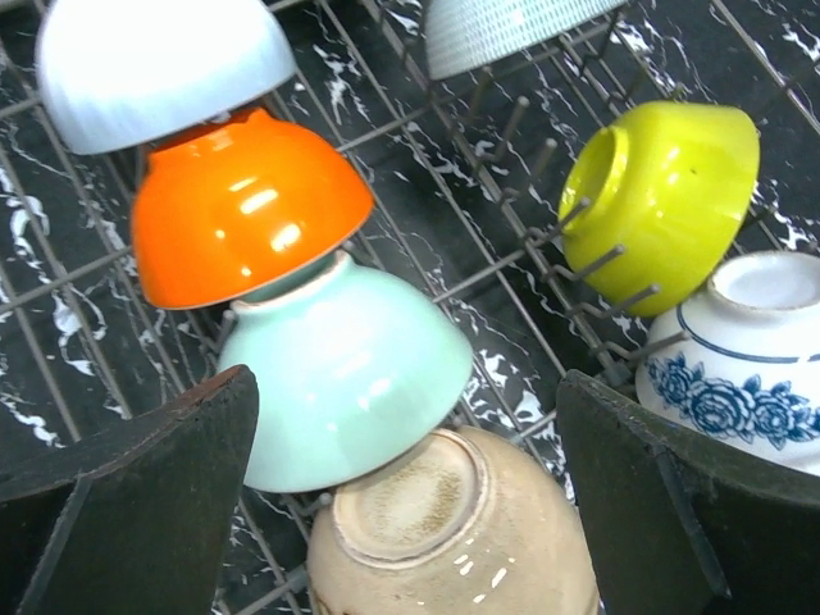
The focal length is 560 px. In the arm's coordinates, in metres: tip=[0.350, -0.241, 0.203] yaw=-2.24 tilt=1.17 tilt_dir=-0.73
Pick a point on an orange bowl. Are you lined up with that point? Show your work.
Orange bowl: at (253, 201)
Spot straight below the gripper: (384, 405)
Offset right in the picture ≈ -0.055 m
Offset up in the picture ≈ 0.080 m
Picture right, in the arm's axes = (cos(yaw), sin(yaw)) = (cos(-2.24), sin(-2.24)) = (-0.620, -0.784)
Picture up, in the arm's axes = (-sin(yaw), cos(yaw)) = (0.784, -0.620)
Move = offset right · picture right + offset up · picture up = -0.055 · (-0.620, -0.784) + 0.080 · (0.784, -0.620) = (0.097, -0.006) m
New position = tip + move = (0.350, -0.241) + (0.097, -0.006) = (0.447, -0.247) m
Length of the move = √(0.097² + (-0.006)²) = 0.097 m
Lined up (within 0.02 m)? 0.097 ≥ 0.02, so no
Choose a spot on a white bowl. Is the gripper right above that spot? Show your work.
White bowl: at (146, 64)
Spot straight below the gripper: (384, 405)
Offset right in the picture ≈ -0.100 m
Offset up in the picture ≈ 0.133 m
Picture right, in the arm's axes = (cos(yaw), sin(yaw)) = (cos(-2.24), sin(-2.24)) = (-0.620, -0.784)
Picture up, in the arm's axes = (-sin(yaw), cos(yaw)) = (0.784, -0.620)
Move = offset right · picture right + offset up · picture up = -0.100 · (-0.620, -0.784) + 0.133 · (0.784, -0.620) = (0.166, -0.004) m
New position = tip + move = (0.350, -0.241) + (0.166, -0.004) = (0.516, -0.245) m
Length of the move = √(0.166² + (-0.004)²) = 0.166 m
Lined up (within 0.02 m)? 0.166 ≥ 0.02, so no
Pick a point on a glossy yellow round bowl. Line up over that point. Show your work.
Glossy yellow round bowl: at (666, 165)
Spot straight below the gripper: (384, 405)
Offset right in the picture ≈ 0.121 m
Offset up in the picture ≈ 0.105 m
Picture right, in the arm's axes = (cos(yaw), sin(yaw)) = (cos(-2.24), sin(-2.24)) = (-0.620, -0.784)
Picture up, in the arm's axes = (-sin(yaw), cos(yaw)) = (0.784, -0.620)
Move = offset right · picture right + offset up · picture up = 0.121 · (-0.620, -0.784) + 0.105 · (0.784, -0.620) = (0.007, -0.160) m
New position = tip + move = (0.350, -0.241) + (0.007, -0.160) = (0.357, -0.401) m
Length of the move = √(0.007² + (-0.160)²) = 0.160 m
Lined up to begin with (within 0.02 m)? 0.160 ≥ 0.02, so no
